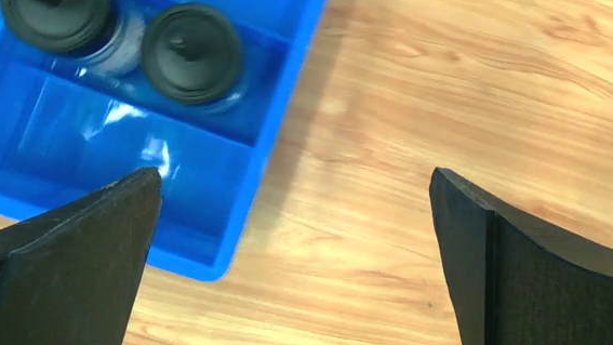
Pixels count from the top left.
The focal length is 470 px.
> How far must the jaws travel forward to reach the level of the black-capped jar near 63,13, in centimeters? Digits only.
13.9
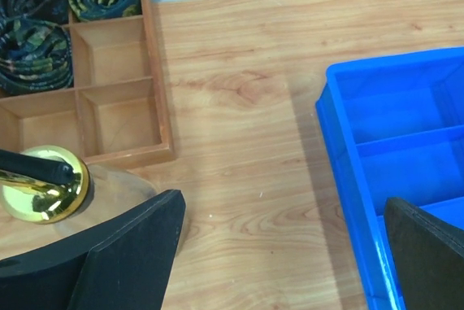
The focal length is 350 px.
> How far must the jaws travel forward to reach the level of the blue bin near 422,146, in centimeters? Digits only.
22.9
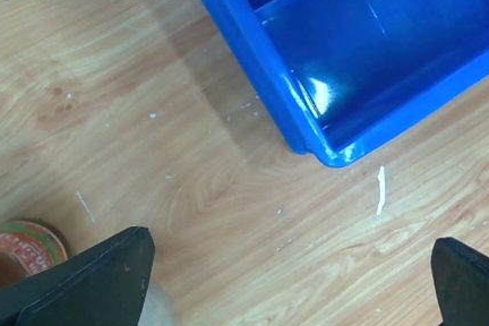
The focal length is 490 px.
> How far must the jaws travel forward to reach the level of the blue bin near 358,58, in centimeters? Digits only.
19.2
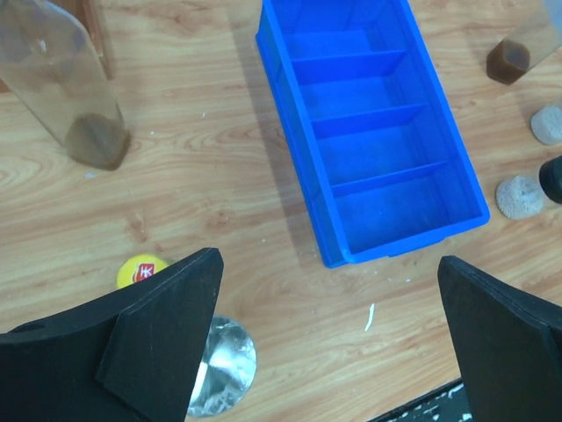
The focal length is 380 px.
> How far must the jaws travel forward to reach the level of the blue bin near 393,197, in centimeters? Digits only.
27.1
